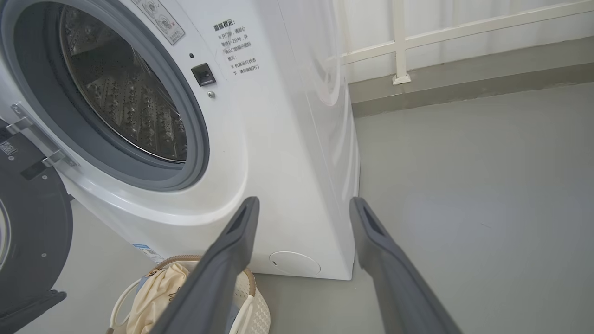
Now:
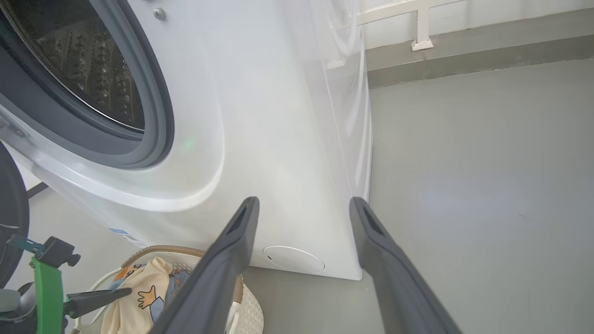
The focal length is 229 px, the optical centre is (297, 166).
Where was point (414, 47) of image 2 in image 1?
[394, 82]
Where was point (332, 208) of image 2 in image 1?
[324, 217]
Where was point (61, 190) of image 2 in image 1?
[98, 210]
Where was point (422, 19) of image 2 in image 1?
[400, 58]
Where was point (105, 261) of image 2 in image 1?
[122, 276]
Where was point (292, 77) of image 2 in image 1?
[295, 133]
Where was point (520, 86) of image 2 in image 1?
[485, 114]
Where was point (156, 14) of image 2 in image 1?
[209, 94]
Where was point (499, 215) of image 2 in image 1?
[463, 224]
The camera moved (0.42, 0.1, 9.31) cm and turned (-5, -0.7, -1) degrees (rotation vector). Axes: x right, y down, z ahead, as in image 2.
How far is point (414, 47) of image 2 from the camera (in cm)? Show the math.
Same point in image 1: (394, 82)
Lens distortion: small
Corrected for the turn = (394, 82) rotated by (5, 0.7, 1) degrees = (403, 60)
Shift in y = 60 - 47 = 13 px
Pixels from centre = 60 - 166 = -106 px
Depth = (focal length * move down - pixels from centre * move ahead) / shift = (229 * 0.1 - (-106) * 9.31) / 13 = (22.9 - (-986.86)) / 13 = 1009.76 / 13 = 77.7 cm
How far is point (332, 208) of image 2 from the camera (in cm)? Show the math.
Same point in image 1: (324, 217)
Lens distortion: small
Corrected for the turn = (324, 217) rotated by (5, 0.7, 1) degrees = (326, 197)
Shift in y = 197 - 208 = -11 px
Pixels from centre = 197 - 166 = 31 px
Depth = (focal length * move down - pixels from centre * move ahead) / shift = (229 * 0.1 - 31 * 9.31) / (-11) = (22.9 - 288.61) / (-11) = -265.71 / (-11) = 24.2 cm
